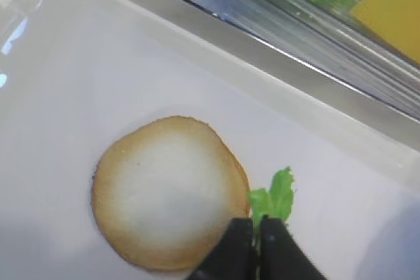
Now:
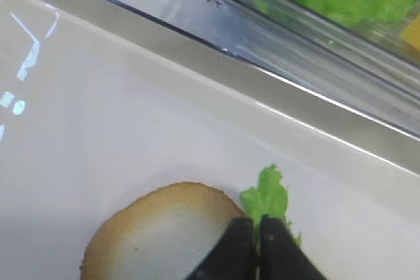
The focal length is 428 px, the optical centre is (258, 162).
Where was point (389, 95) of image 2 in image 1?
[339, 56]
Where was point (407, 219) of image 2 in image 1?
[348, 154]
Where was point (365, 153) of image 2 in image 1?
[320, 104]
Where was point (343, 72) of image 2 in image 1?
[305, 36]
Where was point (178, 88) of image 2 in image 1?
[174, 44]
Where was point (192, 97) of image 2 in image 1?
[186, 52]
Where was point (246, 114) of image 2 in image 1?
[229, 68]
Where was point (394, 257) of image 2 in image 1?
[336, 182]
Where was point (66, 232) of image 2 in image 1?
[80, 153]
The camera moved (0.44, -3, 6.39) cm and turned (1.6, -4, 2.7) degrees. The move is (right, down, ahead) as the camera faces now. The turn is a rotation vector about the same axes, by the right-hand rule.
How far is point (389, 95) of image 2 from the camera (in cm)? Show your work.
Same point in image 1: (339, 56)
Lens distortion: small
Corrected for the turn = (339, 56) rotated by (-1.6, 4, -2.7) degrees = (365, 63)
Shift in y = 63 - 95 = -32 px
Pixels from centre = 63 - 162 = -99 px
Depth = (focal length * move down - pixels from centre * move ahead) / shift = (428 * (-3) - (-99) * 6.39) / (-32) = (-1284 - (-632.61)) / (-32) = -651.39 / (-32) = 20.4 cm
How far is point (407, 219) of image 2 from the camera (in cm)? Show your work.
Same point in image 1: (348, 154)
Lens distortion: small
Corrected for the turn = (348, 154) rotated by (-1.6, 4, -2.7) degrees = (379, 161)
Shift in y = 161 - 219 = -58 px
Pixels from centre = 161 - 162 = -1 px
Depth = (focal length * move down - pixels from centre * move ahead) / shift = (428 * (-3) - (-1) * 6.39) / (-58) = (-1284 - (-6.39)) / (-58) = -1277.61 / (-58) = 22.0 cm
